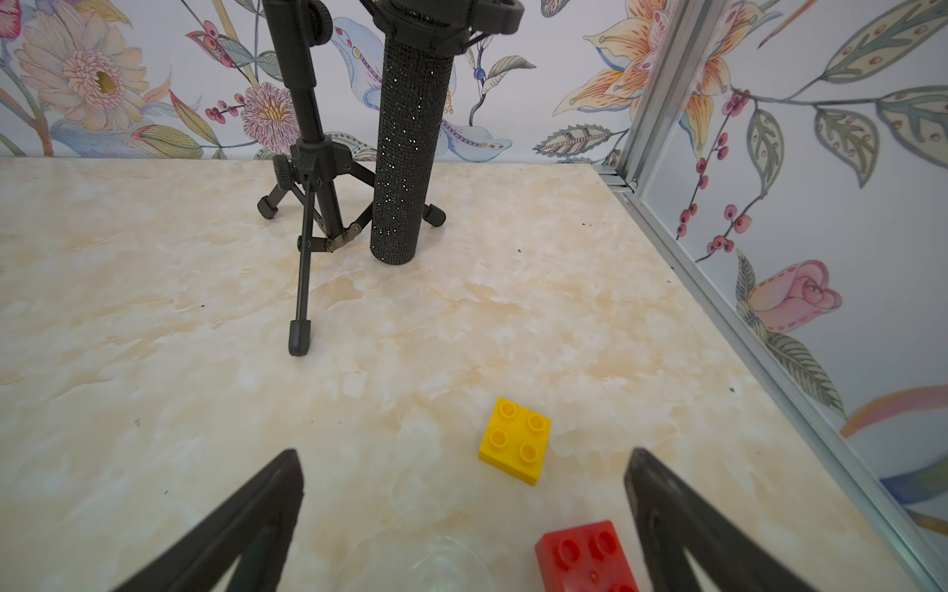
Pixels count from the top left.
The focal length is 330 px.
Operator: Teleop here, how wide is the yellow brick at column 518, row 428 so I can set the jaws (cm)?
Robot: Probably around 3 cm.
